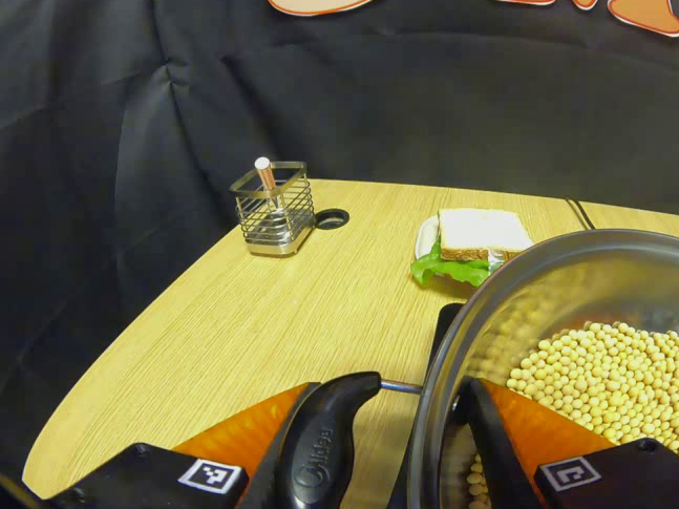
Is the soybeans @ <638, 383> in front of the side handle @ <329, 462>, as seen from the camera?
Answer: No
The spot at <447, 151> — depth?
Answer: Approximately 57.2 cm.
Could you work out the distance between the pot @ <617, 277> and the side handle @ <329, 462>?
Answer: approx 18.5 cm
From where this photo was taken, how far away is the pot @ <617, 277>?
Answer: It's roughly 14.6 cm from the lens.
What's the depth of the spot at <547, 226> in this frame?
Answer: Approximately 42.4 cm.
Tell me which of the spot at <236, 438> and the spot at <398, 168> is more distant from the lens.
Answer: That would be the spot at <398, 168>.
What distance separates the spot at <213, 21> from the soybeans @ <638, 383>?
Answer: Best guess: 92.5 cm.
